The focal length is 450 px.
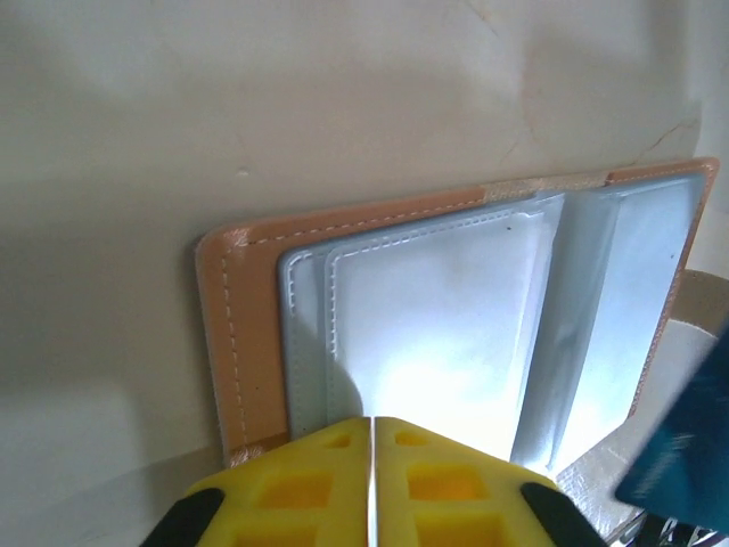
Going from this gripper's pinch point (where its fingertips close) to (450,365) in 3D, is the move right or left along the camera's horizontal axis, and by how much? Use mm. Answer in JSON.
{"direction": "right", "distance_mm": 18}

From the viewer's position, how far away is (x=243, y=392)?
7.9cm

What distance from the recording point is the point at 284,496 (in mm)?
71

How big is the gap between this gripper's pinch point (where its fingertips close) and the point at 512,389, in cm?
4.9

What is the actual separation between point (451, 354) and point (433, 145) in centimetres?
4.6

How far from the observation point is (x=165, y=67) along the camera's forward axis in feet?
0.190

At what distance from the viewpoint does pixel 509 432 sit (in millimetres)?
133

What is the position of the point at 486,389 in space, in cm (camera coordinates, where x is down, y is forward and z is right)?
(3.0, 11.5, 3.1)

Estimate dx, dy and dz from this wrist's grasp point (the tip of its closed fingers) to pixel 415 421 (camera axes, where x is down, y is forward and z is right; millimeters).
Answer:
(0, 11, 10)

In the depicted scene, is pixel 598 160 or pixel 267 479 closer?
pixel 267 479

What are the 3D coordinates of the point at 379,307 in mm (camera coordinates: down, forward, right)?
(6, 85, 3)

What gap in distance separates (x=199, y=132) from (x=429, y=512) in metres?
0.060

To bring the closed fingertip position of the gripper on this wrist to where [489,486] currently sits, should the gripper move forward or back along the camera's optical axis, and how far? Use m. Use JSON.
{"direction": "back", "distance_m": 0.030}

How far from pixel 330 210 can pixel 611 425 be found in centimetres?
15.8

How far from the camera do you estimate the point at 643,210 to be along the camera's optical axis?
0.121m

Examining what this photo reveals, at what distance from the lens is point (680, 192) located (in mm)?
131

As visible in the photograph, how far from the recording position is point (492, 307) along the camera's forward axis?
0.104 m

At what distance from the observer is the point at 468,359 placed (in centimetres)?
10.6

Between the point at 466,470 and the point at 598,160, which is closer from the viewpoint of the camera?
the point at 466,470

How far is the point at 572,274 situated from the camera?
0.116 meters

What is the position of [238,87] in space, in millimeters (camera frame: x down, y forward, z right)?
(-26, 64, -18)

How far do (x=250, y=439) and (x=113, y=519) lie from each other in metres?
0.027

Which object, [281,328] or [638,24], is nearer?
[281,328]

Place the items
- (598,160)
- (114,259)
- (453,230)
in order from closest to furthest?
(114,259)
(453,230)
(598,160)

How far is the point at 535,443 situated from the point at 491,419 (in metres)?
0.029

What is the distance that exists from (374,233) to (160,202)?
35mm

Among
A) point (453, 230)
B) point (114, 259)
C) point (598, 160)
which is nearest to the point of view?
point (114, 259)
